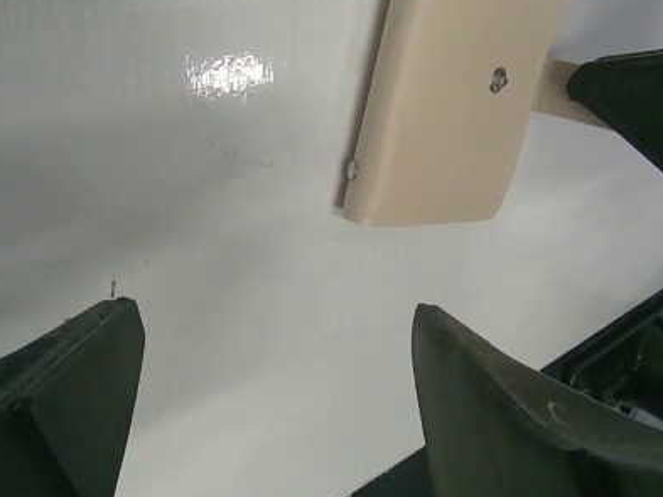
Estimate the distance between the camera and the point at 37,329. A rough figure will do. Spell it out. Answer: Seventeen centimetres
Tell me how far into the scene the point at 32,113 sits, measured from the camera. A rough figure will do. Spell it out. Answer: Fifteen centimetres
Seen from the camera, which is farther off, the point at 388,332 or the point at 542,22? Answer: The point at 388,332
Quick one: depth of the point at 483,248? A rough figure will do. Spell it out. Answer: Thirty centimetres
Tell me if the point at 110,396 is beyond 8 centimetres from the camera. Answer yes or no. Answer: Yes
